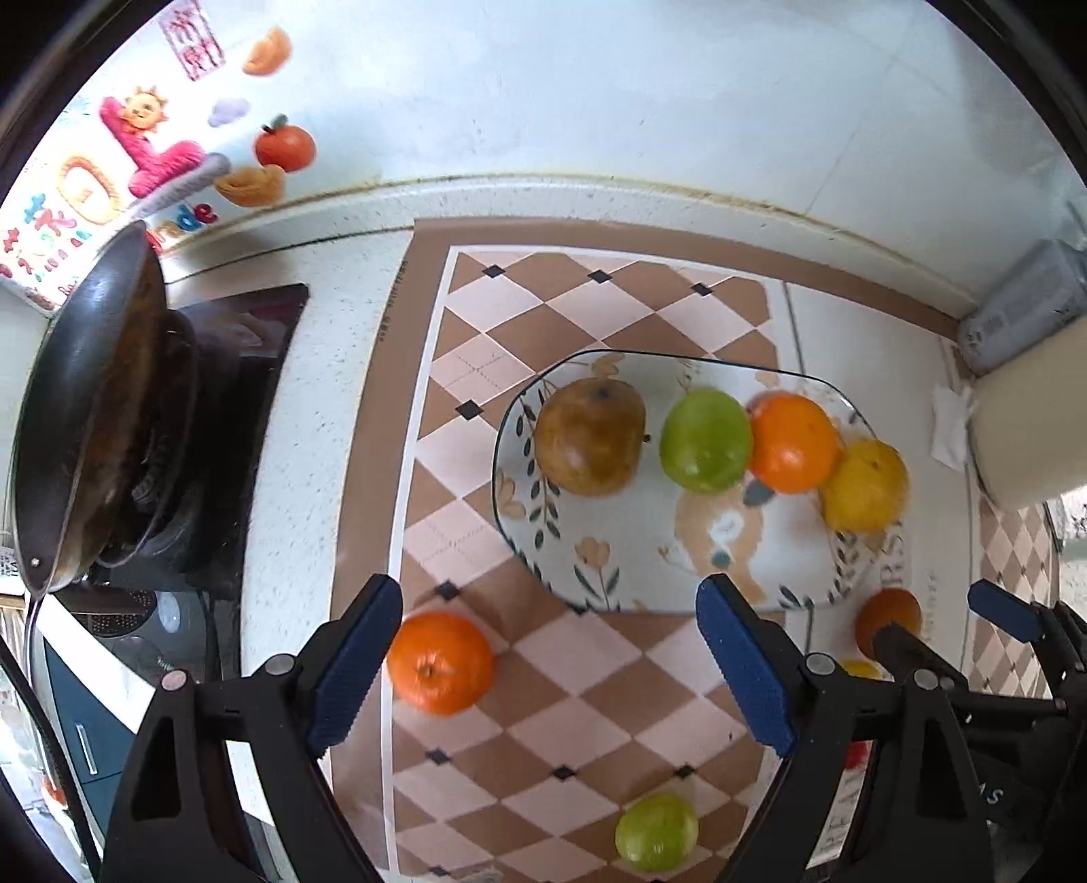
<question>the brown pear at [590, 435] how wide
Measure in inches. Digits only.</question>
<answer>2.6</answer>
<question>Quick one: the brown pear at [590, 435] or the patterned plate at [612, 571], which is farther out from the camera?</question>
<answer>patterned plate</answer>
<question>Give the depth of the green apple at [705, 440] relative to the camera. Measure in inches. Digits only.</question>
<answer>8.3</answer>
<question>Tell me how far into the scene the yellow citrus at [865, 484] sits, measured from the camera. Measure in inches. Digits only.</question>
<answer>7.7</answer>
